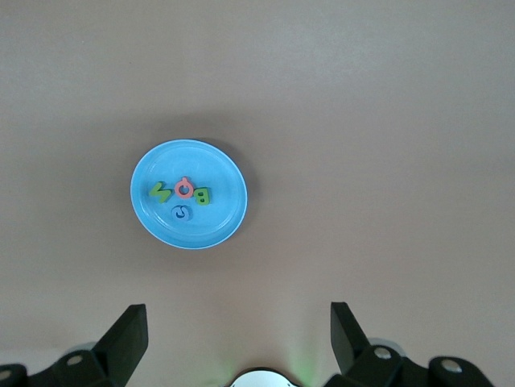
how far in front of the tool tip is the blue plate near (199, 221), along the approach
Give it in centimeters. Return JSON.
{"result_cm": 40.1}
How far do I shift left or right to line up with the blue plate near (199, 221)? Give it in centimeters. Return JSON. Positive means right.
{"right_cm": -9.4}
